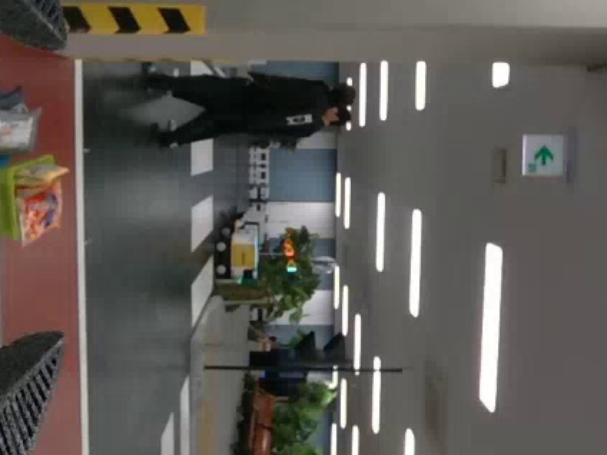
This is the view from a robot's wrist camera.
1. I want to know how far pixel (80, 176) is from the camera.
About 119.7 inches
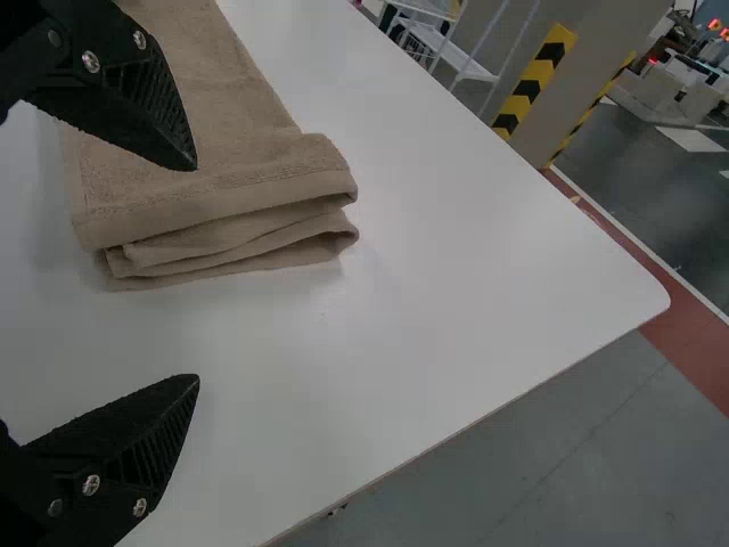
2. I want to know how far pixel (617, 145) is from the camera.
About 170.7 inches
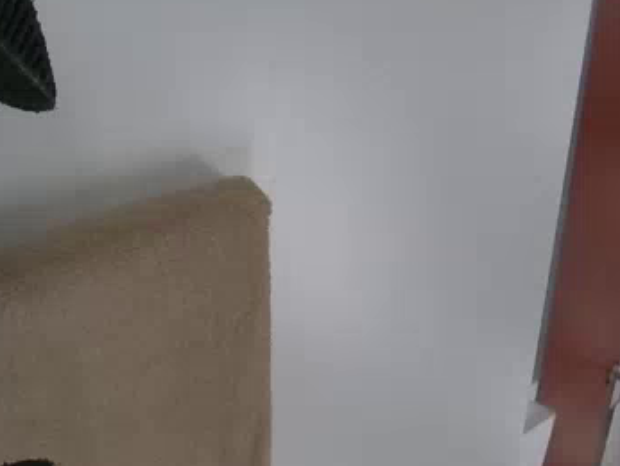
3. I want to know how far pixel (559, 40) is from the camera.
About 20.8 inches
